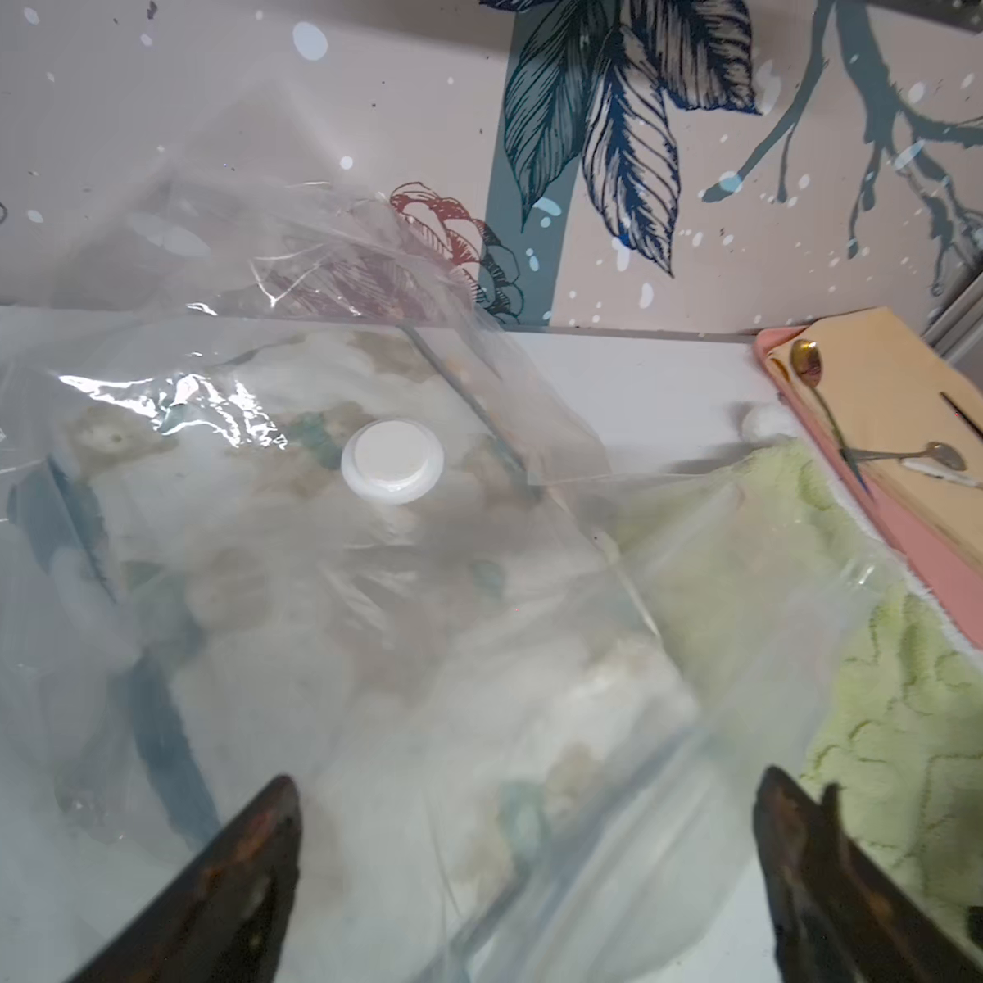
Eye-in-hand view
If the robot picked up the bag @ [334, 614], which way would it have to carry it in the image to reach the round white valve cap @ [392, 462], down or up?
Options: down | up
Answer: up
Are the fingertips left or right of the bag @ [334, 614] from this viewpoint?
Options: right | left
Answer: right
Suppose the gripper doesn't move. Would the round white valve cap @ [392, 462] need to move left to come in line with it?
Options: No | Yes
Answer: No
